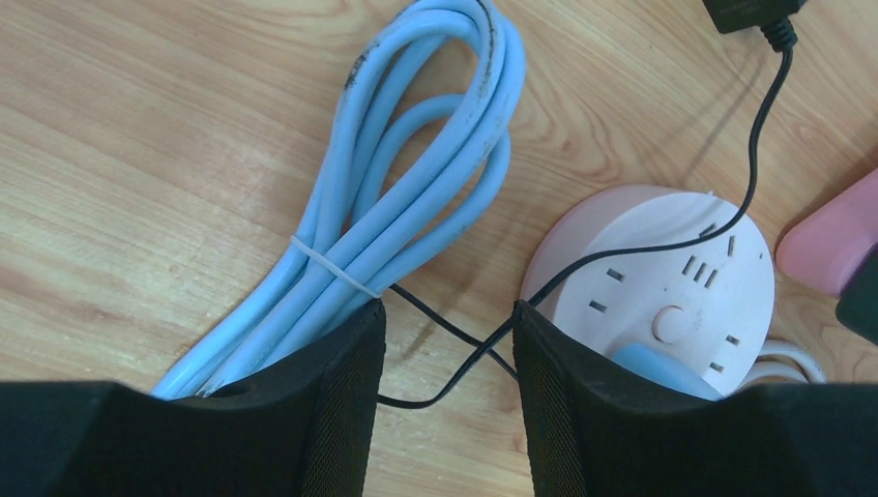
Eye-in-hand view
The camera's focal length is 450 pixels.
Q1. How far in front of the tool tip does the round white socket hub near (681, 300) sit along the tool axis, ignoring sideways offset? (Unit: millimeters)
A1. Approx. 13mm

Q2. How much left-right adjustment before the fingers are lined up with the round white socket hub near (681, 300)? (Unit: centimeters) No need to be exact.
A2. 9cm to the right

